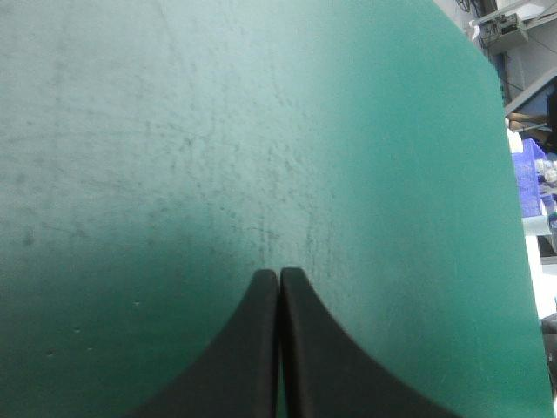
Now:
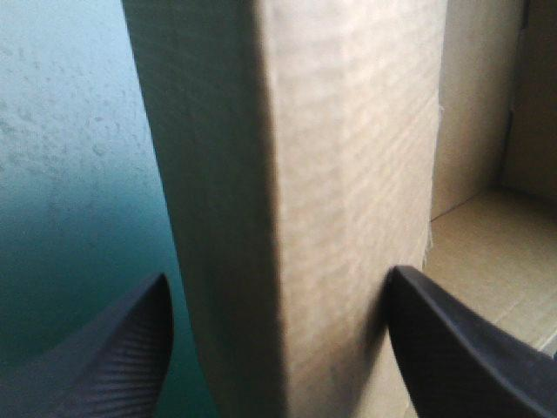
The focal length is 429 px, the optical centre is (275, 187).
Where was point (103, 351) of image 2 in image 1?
on the gripper
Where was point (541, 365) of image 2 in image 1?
on the gripper
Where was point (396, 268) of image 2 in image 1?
on the gripper
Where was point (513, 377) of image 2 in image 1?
on the gripper
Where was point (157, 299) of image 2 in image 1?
on the gripper
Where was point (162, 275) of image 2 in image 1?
on the gripper
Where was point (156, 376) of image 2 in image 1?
on the gripper
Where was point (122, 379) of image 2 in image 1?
on the gripper
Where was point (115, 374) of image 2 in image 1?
on the gripper
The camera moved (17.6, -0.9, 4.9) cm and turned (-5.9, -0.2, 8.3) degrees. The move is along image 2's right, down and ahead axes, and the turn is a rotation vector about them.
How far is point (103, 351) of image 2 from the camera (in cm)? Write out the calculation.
Same point in image 1: it moves with the camera, so can't triangulate
Depth by eye ~ 7.8 cm
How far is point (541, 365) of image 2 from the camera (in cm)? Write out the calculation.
Same point in image 1: it moves with the camera, so can't triangulate
Depth by eye ~ 7.1 cm
